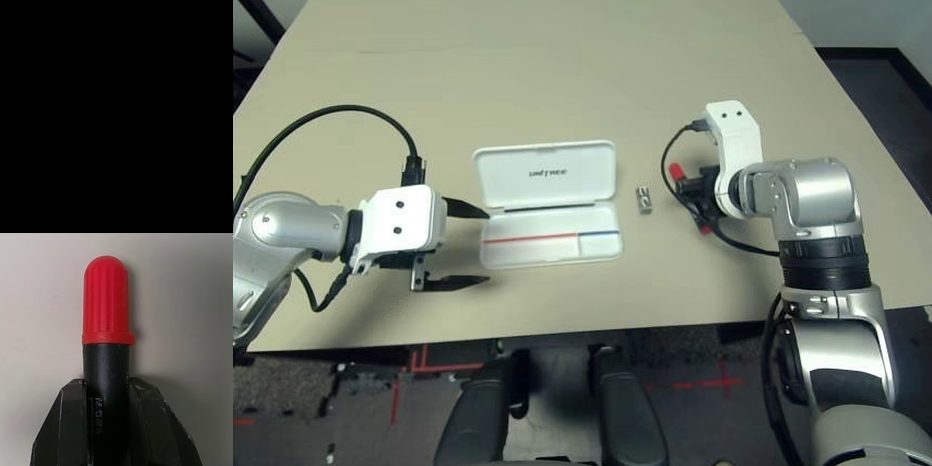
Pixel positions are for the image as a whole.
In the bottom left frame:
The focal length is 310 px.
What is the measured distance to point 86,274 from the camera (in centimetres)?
12.2

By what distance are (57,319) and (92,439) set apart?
49mm

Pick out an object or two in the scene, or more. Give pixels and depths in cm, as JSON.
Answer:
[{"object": "red marker", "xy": [105, 342], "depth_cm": 11.2}]

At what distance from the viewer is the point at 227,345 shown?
0.427ft

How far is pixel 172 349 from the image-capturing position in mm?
128

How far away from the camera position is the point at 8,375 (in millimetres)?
119

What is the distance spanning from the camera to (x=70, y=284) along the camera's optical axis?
12.4 cm

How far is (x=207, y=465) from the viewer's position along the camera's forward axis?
12.8cm

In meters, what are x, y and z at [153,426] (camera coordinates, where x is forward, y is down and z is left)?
(0.091, 0.023, -0.011)

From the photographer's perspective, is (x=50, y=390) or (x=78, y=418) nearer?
(x=78, y=418)

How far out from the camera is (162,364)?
0.128 m

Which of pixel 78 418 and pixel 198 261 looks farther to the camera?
pixel 198 261

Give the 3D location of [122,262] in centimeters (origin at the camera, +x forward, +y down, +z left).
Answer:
(12.7, -3.5, -0.2)

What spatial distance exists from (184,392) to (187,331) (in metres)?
0.025

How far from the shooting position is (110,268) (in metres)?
0.118

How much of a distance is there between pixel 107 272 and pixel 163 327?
3.2 cm

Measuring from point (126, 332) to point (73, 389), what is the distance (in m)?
0.029
